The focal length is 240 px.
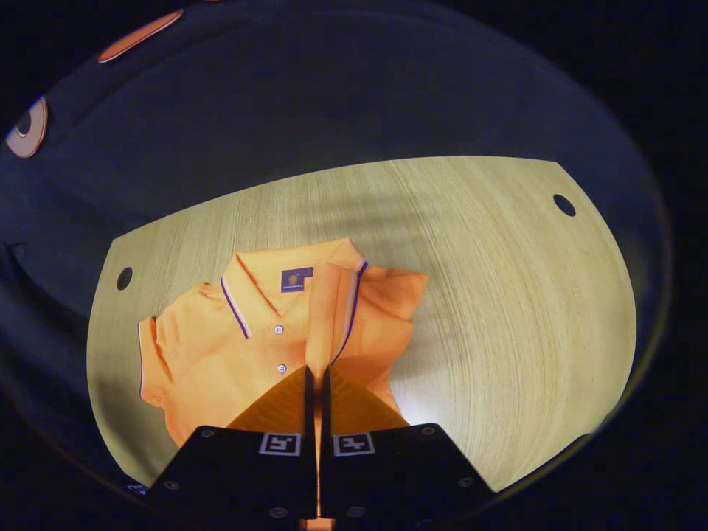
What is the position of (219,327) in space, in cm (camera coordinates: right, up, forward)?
(-15.7, -8.5, 23.8)

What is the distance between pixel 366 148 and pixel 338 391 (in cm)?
36.0

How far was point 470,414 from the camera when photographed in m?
0.177

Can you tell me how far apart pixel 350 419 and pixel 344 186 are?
33.8cm

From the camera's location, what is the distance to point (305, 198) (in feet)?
1.111

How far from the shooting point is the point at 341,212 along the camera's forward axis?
31.9cm

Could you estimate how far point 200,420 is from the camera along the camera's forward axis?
0.587 ft

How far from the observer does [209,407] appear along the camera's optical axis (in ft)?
0.619

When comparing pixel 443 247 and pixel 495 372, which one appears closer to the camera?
pixel 495 372

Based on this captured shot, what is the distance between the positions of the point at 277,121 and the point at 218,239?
0.216m

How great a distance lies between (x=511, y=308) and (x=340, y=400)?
0.233m

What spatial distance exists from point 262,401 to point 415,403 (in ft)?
0.543

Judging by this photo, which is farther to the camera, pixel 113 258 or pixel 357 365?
pixel 113 258

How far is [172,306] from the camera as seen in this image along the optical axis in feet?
0.844

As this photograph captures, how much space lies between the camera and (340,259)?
0.271 meters

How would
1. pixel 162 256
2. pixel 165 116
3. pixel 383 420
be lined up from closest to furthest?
pixel 383 420 < pixel 165 116 < pixel 162 256

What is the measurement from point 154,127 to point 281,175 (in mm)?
231

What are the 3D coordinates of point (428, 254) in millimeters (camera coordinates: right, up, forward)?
(90, 15, 276)

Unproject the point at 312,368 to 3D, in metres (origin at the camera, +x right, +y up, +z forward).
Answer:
(-0.024, -0.074, 0.135)

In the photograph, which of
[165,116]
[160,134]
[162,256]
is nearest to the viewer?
[165,116]

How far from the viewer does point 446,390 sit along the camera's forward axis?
0.195 meters

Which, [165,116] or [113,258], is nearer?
[165,116]

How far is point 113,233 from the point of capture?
0.339 m
